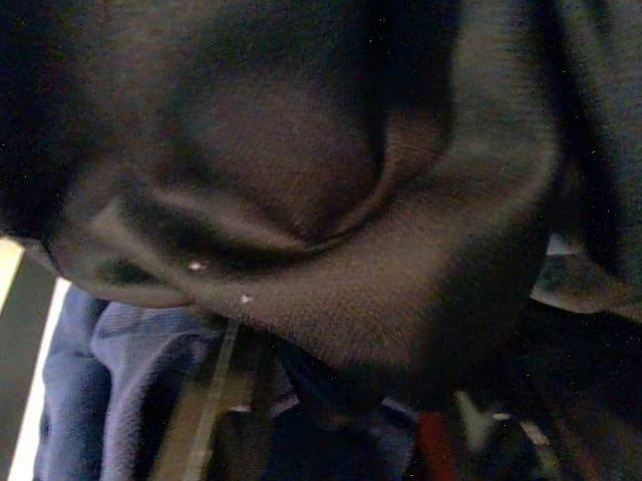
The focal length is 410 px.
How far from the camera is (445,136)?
5.8 cm

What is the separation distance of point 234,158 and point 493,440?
6.0 centimetres

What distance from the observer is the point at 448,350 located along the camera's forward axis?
6.4cm

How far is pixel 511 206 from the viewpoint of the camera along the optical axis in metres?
0.06

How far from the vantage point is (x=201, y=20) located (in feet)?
0.16

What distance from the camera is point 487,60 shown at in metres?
0.05

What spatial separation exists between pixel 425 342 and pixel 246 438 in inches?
1.24

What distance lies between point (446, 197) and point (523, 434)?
0.130 ft

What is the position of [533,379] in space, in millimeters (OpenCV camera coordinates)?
(34, 23, 67)

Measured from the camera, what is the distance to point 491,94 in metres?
0.06

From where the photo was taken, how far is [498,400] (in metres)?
0.07

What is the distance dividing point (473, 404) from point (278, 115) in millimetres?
56

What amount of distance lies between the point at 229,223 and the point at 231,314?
1.4cm

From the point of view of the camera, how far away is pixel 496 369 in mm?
72

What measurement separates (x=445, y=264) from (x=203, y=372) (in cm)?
4.2

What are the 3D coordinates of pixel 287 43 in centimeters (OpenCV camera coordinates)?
(-0.4, -2.4, 5.0)

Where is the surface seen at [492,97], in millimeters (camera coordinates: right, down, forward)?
(23, -19, 56)

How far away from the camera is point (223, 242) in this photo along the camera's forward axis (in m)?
0.06
